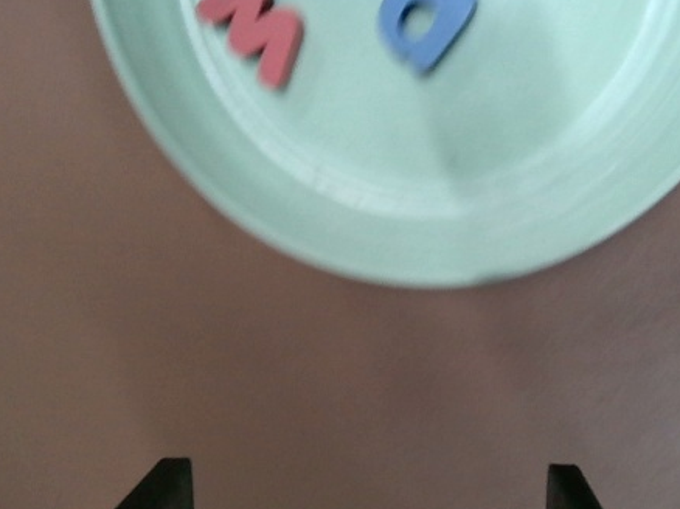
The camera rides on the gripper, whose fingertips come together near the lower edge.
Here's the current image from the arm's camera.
> Compute the lateral displacement of the blue rounded letter near (430, 8) from the center of the fingertips.
Right by 17 mm
> How far should I advance the hand so its fingertips are level with the blue rounded letter near (430, 8)?
30 mm
> Would the jaws have to travel up or down in the wrist-cam image to be aimed directly at the blue rounded letter near (430, 8)?
(A) up
(B) down
A
